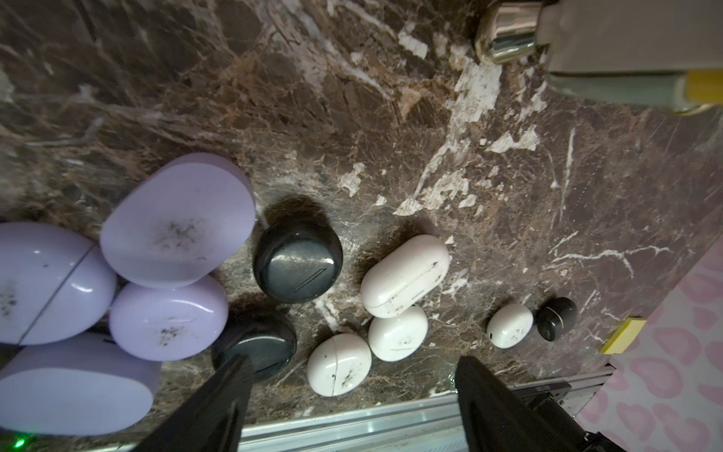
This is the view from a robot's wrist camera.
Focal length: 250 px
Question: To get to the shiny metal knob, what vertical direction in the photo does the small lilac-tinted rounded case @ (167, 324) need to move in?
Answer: up

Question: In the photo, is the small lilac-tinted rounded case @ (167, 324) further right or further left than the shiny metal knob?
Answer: left

